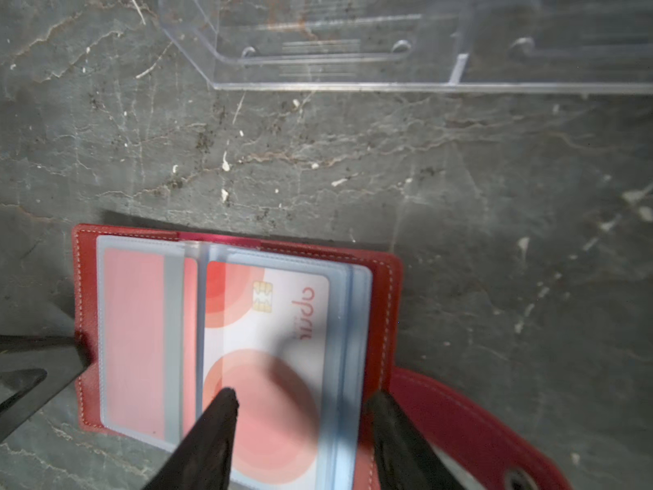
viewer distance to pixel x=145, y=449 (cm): 14.3
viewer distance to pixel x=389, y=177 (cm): 10.6
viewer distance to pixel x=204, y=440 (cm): 6.7
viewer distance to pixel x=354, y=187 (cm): 11.0
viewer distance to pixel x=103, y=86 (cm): 13.5
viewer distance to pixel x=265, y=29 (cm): 11.4
